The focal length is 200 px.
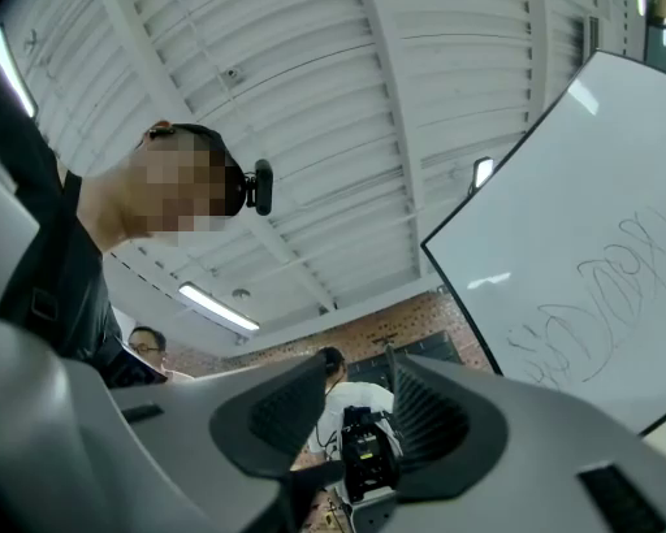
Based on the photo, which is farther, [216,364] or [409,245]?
[216,364]

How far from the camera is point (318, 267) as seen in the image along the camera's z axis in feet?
8.45

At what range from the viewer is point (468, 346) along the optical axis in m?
1.95

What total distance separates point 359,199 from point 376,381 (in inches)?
69.12

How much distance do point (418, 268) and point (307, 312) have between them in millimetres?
1919

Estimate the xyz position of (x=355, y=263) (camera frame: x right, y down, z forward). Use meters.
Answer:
(0.307, -0.043, 2.642)

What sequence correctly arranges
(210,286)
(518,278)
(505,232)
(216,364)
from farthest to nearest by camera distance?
(216,364)
(210,286)
(505,232)
(518,278)

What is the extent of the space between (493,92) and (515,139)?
0.74 meters

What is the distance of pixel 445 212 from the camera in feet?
6.85

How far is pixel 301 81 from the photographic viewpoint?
1064 millimetres

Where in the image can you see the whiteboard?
[636, 264]

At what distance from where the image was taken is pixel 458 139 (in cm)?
146.5

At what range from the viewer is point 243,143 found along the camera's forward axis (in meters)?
1.35

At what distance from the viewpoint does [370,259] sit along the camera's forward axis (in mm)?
2624

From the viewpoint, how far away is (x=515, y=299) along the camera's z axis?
39.4 cm

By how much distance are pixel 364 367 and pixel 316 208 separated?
1623mm

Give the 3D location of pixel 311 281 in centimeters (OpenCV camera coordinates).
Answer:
(-28.6, 19.8, 259.5)

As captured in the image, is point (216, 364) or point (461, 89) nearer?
point (461, 89)
